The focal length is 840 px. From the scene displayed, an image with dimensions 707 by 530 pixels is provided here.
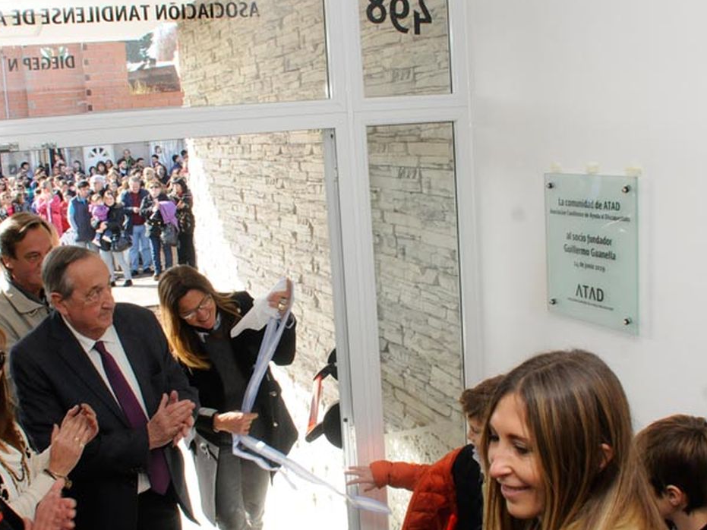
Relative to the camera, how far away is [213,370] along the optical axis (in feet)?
10.8

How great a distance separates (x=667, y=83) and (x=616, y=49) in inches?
8.3

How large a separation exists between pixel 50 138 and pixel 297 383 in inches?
58.3

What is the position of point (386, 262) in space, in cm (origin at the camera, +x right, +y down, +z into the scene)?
(12, -1, 311)

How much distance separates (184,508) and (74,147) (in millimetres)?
1336

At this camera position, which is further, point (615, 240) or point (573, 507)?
point (615, 240)

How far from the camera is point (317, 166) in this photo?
3.19m

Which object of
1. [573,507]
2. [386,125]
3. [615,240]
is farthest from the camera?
[386,125]

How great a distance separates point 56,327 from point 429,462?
1.47m

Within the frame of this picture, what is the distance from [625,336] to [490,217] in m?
0.76

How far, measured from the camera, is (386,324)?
3.12 m

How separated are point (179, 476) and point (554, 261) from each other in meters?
1.52

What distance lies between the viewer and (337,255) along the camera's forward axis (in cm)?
302

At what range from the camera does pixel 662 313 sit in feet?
7.50

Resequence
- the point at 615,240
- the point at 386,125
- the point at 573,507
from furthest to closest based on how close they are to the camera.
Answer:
the point at 386,125 > the point at 615,240 > the point at 573,507

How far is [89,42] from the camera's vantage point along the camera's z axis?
259 cm

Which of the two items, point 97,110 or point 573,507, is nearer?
point 573,507

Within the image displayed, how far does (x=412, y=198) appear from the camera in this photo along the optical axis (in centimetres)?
312

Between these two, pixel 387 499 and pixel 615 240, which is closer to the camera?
pixel 615 240

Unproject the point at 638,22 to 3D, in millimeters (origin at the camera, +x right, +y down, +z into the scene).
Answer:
(749, -638, 2263)

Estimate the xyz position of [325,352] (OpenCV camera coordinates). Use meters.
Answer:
(-0.11, 0.35, 3.37)

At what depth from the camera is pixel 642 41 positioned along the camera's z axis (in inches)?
88.9

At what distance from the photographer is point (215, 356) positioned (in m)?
3.30
